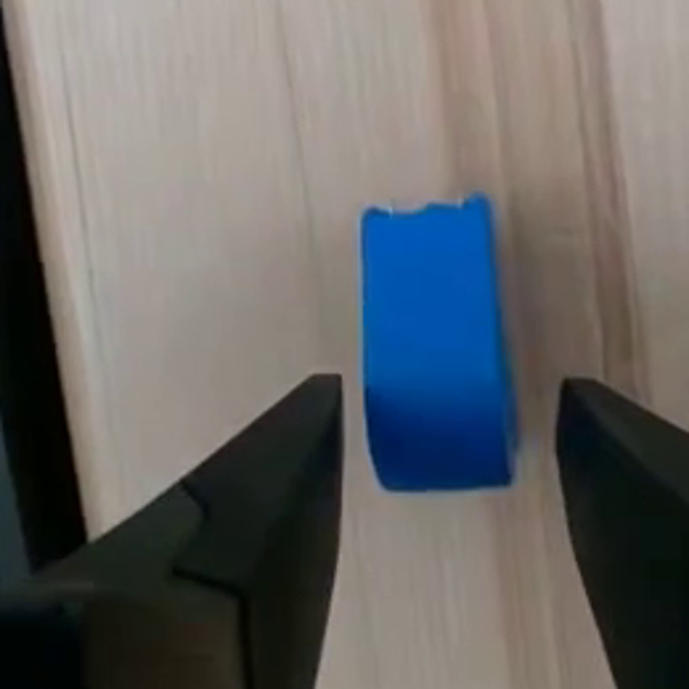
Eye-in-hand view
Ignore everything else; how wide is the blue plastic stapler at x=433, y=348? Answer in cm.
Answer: ~1.7 cm
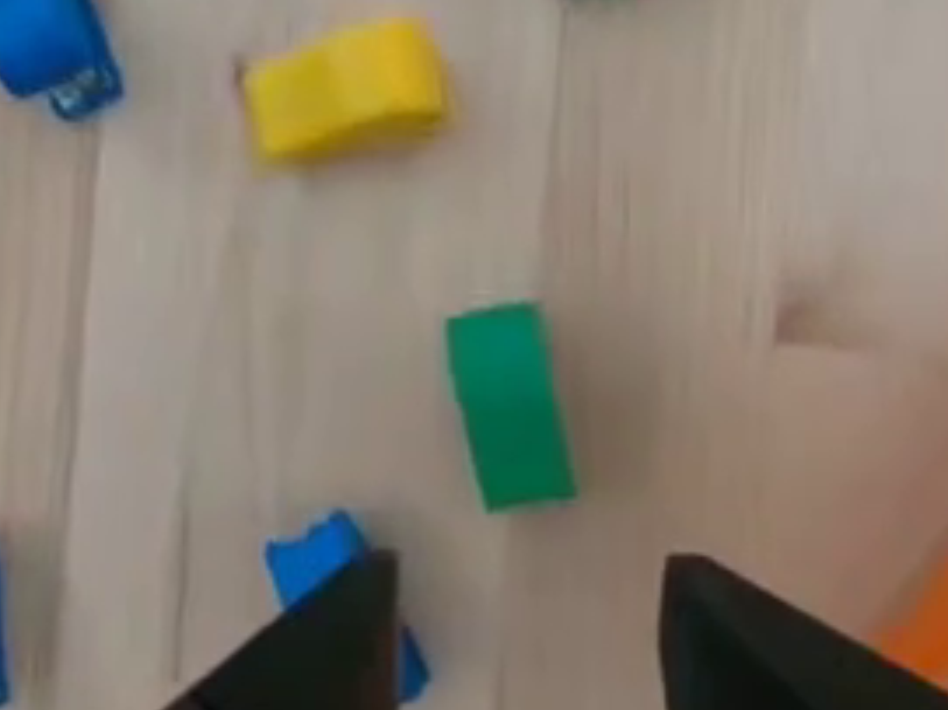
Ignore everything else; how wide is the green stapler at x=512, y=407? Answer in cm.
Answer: ~1.7 cm
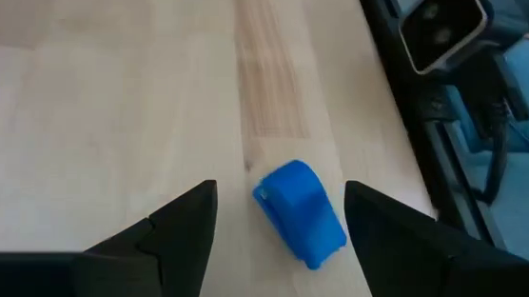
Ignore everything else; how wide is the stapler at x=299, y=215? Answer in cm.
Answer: ~2.5 cm
